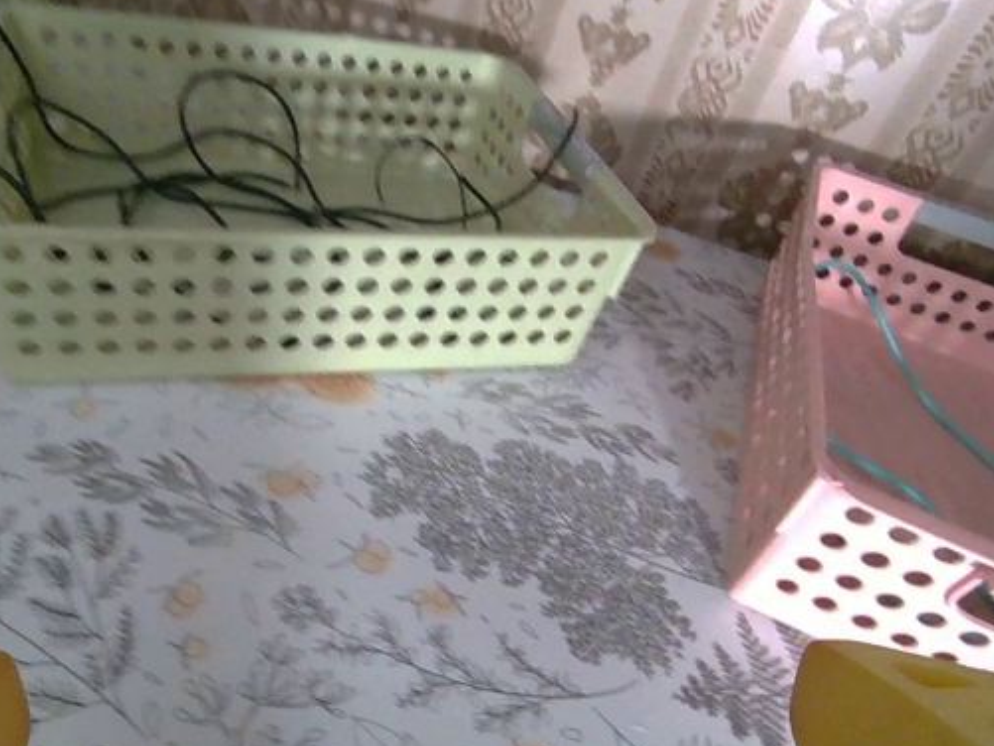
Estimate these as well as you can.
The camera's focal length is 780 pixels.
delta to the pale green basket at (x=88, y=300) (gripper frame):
12 centimetres left, 2 centimetres down and 21 centimetres forward
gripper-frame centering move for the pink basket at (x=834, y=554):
15 centimetres right and 9 centimetres down
